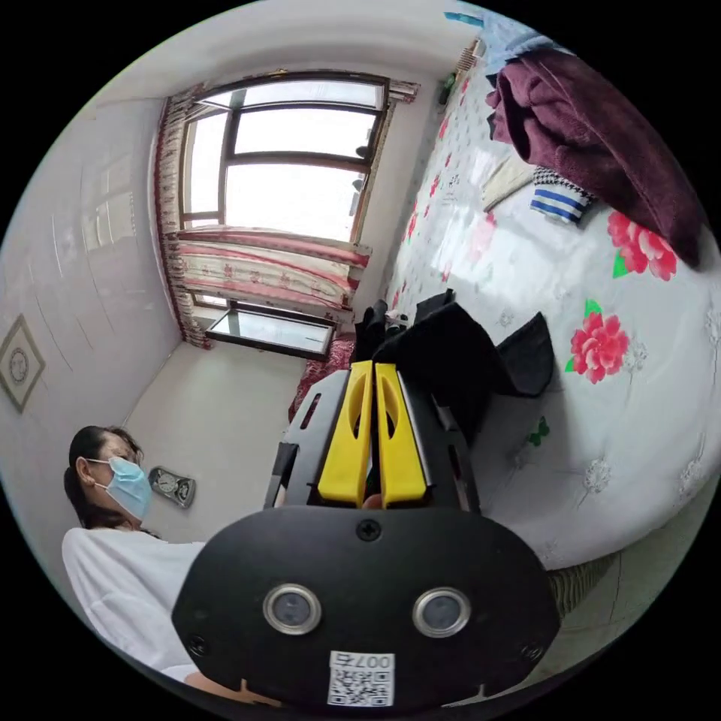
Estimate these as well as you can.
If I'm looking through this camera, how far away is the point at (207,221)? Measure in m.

1.63

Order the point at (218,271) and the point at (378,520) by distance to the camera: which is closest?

point at (378,520)

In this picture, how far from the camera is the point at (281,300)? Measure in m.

2.00

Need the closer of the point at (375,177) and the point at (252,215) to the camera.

point at (375,177)

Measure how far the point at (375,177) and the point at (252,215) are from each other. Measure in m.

1.30

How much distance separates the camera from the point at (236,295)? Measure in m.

2.00

